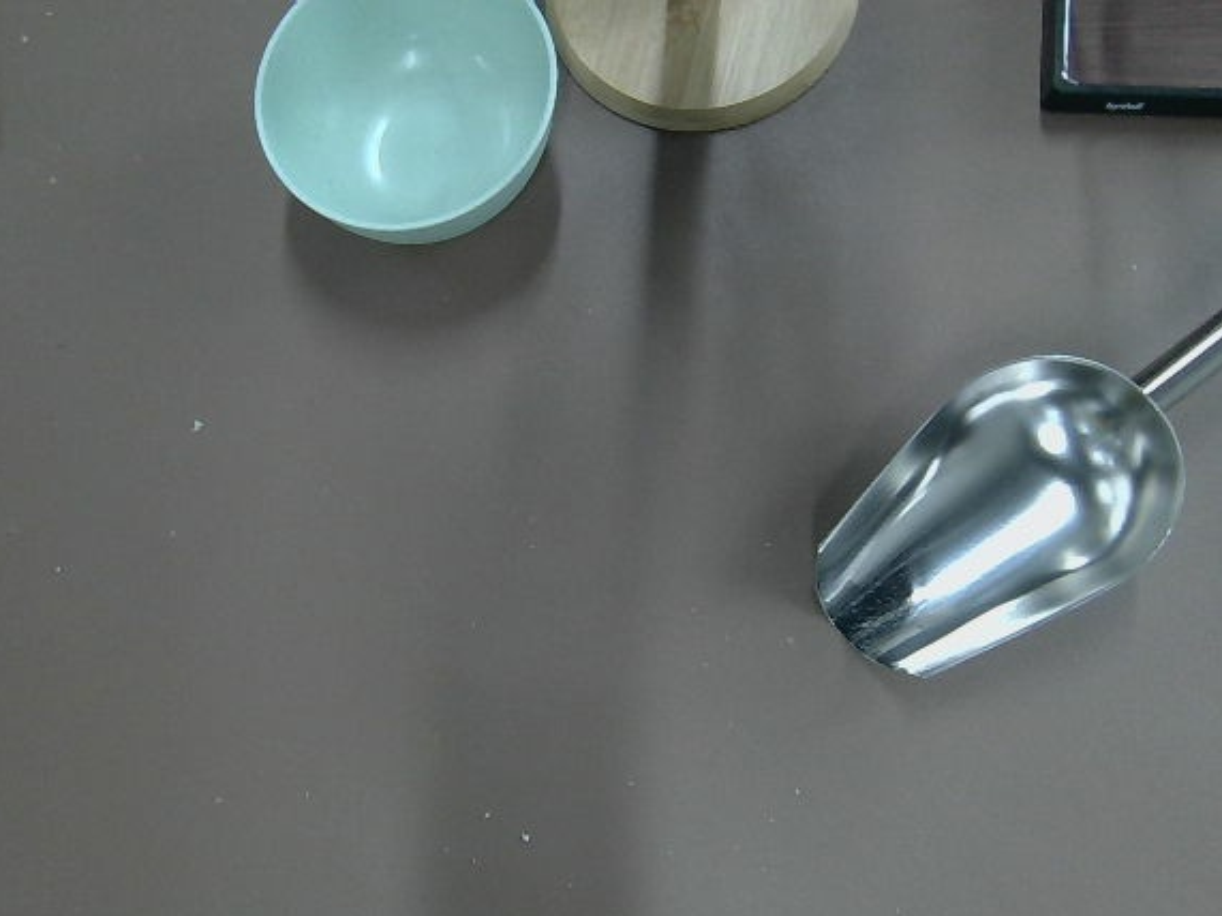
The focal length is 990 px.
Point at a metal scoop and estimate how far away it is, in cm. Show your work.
Position in the image: (1034, 491)
Endpoints: (999, 368), (1108, 586)
Size in pixels = sqrt((1108 - 999)**2 + (586 - 368)**2) = 244 px
Physical size ~ 9.7 cm
Distance = focal length * physical size / size in pixels = 990 * 9.7 / 244 = 39.4 cm
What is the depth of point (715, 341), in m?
0.456
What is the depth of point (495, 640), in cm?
44.6
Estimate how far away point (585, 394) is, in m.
0.459
